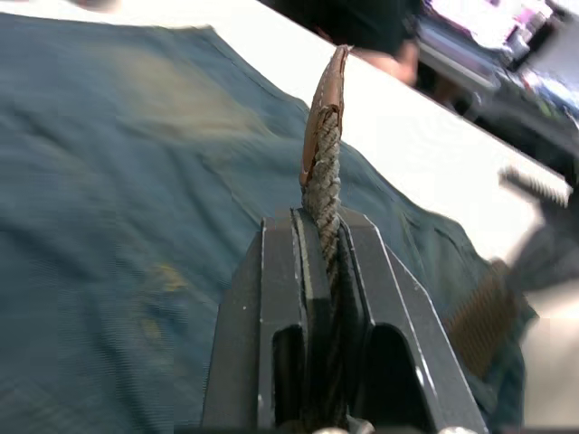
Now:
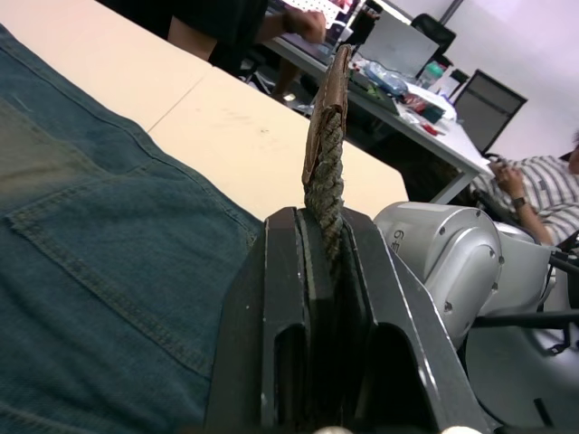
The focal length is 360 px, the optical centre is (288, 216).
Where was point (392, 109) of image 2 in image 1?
[570, 132]
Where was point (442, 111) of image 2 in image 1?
out of view
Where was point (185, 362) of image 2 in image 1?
hidden
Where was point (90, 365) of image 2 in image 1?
hidden
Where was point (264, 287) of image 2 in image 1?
on the gripper
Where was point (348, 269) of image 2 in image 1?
on the gripper
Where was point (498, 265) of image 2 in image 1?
out of view
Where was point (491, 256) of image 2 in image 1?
out of view
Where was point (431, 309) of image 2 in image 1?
on the gripper
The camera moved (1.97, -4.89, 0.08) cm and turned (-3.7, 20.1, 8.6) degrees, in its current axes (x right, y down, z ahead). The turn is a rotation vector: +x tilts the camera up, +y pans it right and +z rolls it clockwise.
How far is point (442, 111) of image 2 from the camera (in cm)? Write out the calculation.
Same point in image 1: out of view, so can't triangulate
Depth by eye ≈ 152.6 cm
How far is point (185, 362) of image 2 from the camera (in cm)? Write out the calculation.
Same point in image 1: hidden, so can't triangulate
Depth by eye ≈ 23.2 cm
